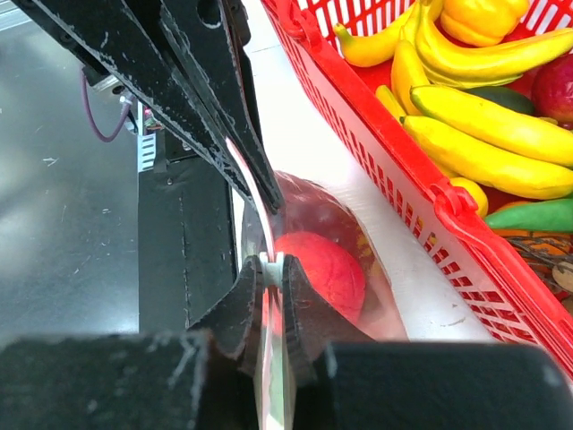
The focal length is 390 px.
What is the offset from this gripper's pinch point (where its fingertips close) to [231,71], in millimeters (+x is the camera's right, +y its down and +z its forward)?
(-14, -69, -16)

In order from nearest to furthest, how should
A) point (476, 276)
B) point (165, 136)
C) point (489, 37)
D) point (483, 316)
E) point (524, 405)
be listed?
point (524, 405)
point (476, 276)
point (483, 316)
point (489, 37)
point (165, 136)

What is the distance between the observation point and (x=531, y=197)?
360 millimetres

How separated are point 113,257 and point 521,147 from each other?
49.2 cm

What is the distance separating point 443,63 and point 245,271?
406mm

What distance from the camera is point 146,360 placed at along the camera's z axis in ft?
0.10

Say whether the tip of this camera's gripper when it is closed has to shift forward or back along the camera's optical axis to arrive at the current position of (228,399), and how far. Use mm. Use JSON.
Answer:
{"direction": "back", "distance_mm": 101}

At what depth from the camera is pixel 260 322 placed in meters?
0.09

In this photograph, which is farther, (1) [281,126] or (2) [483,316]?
(1) [281,126]

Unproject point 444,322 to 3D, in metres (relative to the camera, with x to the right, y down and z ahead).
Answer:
(0.167, 0.113, 0.409)

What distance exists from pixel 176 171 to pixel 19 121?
12.65 inches

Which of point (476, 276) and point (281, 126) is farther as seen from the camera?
point (281, 126)

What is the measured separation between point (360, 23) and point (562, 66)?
0.22 meters

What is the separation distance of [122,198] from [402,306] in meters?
0.40

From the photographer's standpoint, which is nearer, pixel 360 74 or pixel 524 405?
pixel 524 405

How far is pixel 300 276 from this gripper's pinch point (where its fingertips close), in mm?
30

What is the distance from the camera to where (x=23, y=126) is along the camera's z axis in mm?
621

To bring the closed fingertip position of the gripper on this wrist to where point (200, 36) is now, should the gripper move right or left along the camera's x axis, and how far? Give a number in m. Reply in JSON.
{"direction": "left", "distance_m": 0.023}

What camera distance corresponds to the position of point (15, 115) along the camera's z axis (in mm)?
633

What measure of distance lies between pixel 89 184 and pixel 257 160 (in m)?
0.50

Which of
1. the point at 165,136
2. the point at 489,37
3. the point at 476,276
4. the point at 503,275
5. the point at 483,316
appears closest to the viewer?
the point at 503,275

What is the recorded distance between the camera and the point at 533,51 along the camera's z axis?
40.0 centimetres

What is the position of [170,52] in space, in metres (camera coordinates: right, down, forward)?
(-0.039, -0.054, 0.127)

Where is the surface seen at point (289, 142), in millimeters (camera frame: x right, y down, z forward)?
(4, -94, 507)

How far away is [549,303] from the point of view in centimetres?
18.0

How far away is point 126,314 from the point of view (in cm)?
48.8

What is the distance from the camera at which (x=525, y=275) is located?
0.19 m
